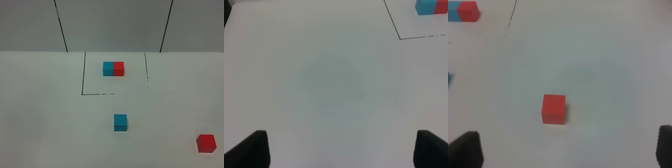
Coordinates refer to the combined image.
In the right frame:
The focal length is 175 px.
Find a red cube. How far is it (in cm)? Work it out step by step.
Position in the image: (553, 108)
Edges: (553, 124), (554, 94)
Size in the image = √((554 - 553)² + (124 - 94)²) = 30 px
Actual size ≈ 6.2 cm
Distance = focal length × actual size / size in the image = 175 × 6.2 / 30 = 36.2 cm
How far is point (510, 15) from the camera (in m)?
0.64
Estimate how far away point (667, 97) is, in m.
0.42
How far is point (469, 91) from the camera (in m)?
0.43
